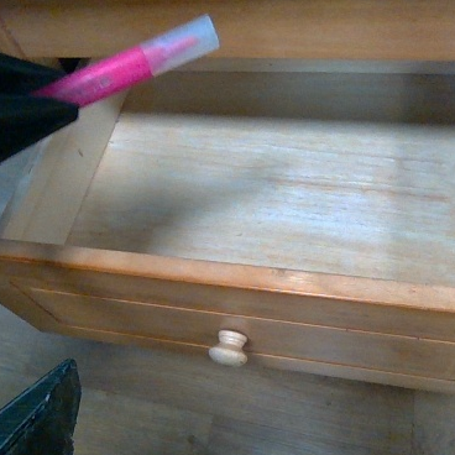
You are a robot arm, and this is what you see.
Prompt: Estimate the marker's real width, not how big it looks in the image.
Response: 1.6 centimeters

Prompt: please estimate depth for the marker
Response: 22.8 centimeters

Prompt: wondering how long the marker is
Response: 8.1 centimeters

